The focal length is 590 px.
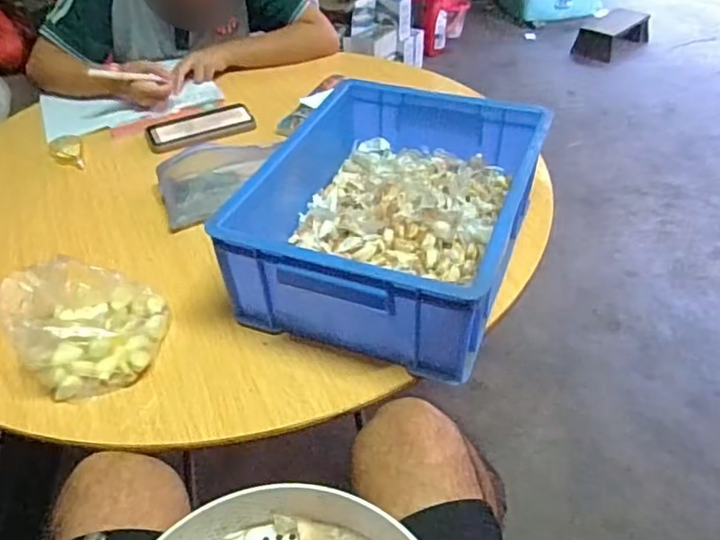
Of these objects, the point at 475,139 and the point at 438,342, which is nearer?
the point at 438,342

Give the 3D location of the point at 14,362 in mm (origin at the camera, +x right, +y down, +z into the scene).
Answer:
(-357, 97, 605)

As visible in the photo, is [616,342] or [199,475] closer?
[199,475]

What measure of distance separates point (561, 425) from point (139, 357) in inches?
33.36

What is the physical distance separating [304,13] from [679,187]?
133.1 cm

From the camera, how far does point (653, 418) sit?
1.15m

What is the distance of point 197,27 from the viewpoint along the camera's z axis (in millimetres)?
1182

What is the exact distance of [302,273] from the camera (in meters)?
0.53

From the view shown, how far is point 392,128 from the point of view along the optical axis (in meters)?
0.80

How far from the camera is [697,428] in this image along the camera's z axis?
3.694ft

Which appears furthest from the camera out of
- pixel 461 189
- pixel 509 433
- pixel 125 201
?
pixel 509 433

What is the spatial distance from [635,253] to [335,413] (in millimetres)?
1320

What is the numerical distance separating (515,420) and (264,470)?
0.49 metres

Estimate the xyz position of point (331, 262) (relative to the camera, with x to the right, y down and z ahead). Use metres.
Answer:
(-0.026, -0.005, 0.527)

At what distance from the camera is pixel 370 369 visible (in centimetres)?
58.2

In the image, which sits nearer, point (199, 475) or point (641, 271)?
point (199, 475)

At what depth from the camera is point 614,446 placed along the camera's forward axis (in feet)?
3.57

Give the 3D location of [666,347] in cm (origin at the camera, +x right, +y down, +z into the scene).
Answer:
(67.8, 17.5, 130.2)

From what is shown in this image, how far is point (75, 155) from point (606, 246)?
51.98 inches

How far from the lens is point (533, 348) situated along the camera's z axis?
1258 millimetres

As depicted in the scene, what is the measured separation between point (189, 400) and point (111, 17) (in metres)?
0.88

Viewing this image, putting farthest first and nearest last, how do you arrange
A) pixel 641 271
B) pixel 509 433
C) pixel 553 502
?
1. pixel 641 271
2. pixel 509 433
3. pixel 553 502

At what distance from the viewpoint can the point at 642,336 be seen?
1329 mm
